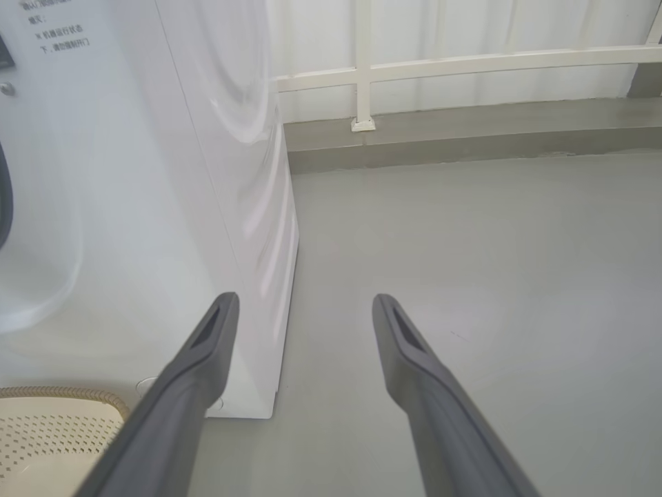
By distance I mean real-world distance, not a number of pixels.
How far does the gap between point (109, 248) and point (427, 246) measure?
0.636 meters

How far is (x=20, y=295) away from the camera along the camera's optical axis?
31.2 cm

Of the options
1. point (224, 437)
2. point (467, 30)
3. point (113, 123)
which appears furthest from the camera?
point (467, 30)

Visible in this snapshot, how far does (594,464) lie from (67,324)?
2.038 feet

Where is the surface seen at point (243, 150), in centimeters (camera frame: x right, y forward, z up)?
(-10.0, 38.0, 10.9)

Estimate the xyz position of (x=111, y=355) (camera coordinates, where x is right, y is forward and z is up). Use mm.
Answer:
(-247, 345, -119)

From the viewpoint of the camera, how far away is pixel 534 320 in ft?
1.921

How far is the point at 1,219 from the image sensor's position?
0.853 ft

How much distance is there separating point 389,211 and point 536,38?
2.278 ft

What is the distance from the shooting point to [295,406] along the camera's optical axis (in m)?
0.478

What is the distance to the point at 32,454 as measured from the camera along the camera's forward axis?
0.409m

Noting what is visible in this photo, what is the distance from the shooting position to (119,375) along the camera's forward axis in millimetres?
370

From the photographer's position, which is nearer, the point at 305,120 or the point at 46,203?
the point at 46,203

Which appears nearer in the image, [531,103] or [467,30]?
[467,30]

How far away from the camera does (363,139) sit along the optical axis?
107.5cm

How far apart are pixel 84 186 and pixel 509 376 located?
566 millimetres

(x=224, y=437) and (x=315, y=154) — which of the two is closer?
(x=224, y=437)

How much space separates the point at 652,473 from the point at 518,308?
27.4 cm

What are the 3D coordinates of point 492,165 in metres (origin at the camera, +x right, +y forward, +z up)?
(0.454, 1.036, 0.235)

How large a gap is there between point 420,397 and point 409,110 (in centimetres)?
127.9

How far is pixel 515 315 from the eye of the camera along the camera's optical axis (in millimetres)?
597

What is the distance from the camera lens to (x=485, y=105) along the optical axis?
1.219 m

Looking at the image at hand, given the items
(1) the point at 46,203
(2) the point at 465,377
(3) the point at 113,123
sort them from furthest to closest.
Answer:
(2) the point at 465,377, (1) the point at 46,203, (3) the point at 113,123
